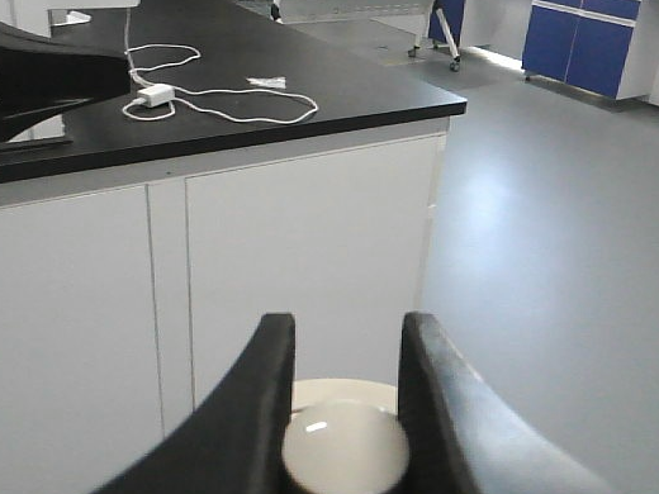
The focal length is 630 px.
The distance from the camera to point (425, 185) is 1.211 metres.
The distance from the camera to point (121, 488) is 0.068 metres.
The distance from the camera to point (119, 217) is 0.915 metres.
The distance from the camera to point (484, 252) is 2.213 metres.
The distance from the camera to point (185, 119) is 0.973 metres.
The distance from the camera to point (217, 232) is 1.013 metres.
